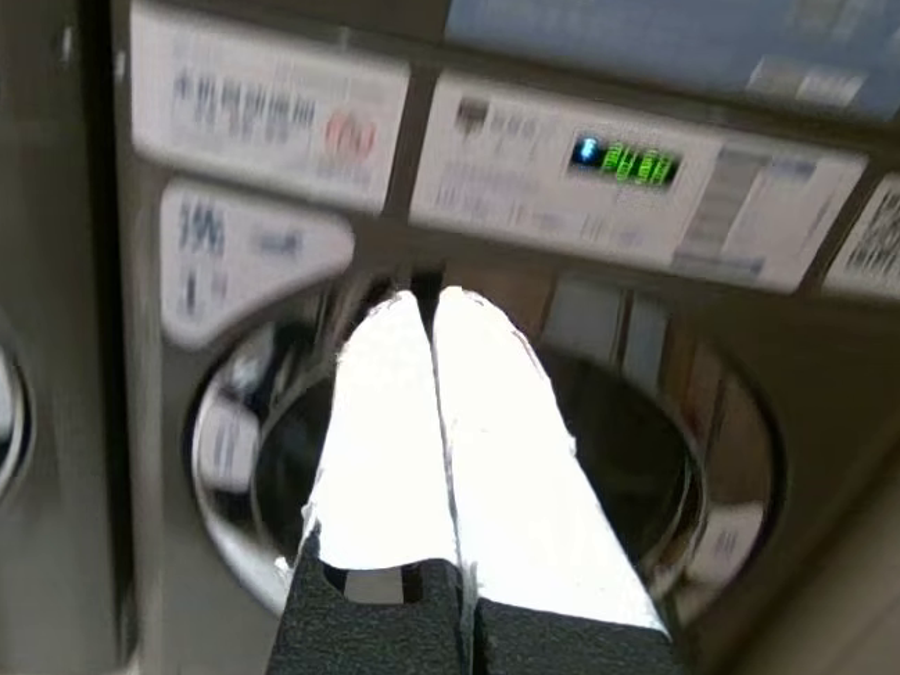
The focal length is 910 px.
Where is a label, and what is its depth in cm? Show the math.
Pixel: (261, 107)
Opposite edges: (131, 77), (396, 140)
Apparent size = sqrt((396 - 131)**2 + (140 - 77)**2) = 272 px
Physical size ~ 18.9 cm
Distance from the camera = focal length * physical size / apparent size = 910 * 18.9 / 272 = 63.2 cm
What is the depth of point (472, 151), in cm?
60.7
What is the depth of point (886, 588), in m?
0.871
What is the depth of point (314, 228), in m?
0.670
